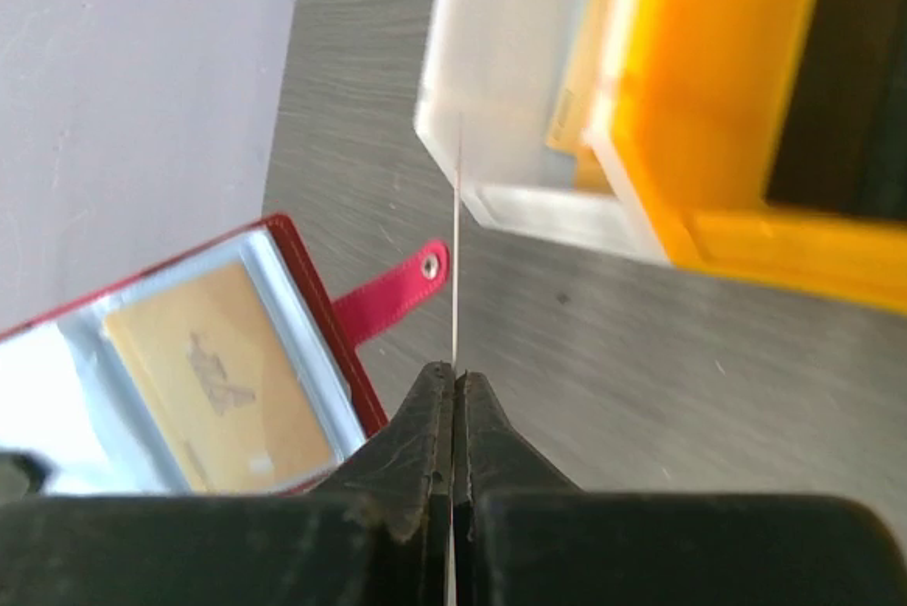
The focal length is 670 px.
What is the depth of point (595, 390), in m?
0.322
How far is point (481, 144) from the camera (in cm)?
32.4
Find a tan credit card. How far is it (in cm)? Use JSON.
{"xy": [192, 337], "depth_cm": 24.5}
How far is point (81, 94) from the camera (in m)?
0.614
